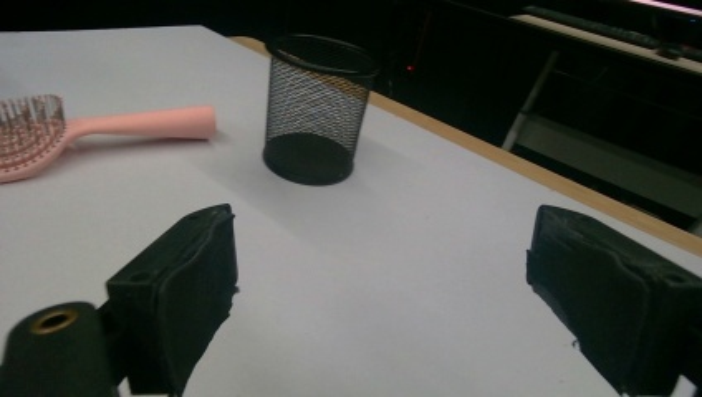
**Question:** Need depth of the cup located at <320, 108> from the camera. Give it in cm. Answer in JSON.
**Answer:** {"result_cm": 26.3}

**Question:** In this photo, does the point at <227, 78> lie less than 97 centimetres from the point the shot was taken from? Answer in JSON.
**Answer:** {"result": true}

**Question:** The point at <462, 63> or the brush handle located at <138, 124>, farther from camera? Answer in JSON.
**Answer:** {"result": "point at <462, 63>"}

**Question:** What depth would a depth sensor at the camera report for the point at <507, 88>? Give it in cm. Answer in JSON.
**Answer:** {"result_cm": 152.5}

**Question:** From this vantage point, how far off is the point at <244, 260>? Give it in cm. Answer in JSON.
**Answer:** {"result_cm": 22.1}

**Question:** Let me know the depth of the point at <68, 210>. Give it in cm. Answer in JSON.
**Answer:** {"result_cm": 22.5}

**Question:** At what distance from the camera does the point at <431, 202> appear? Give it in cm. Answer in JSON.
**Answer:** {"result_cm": 31.4}

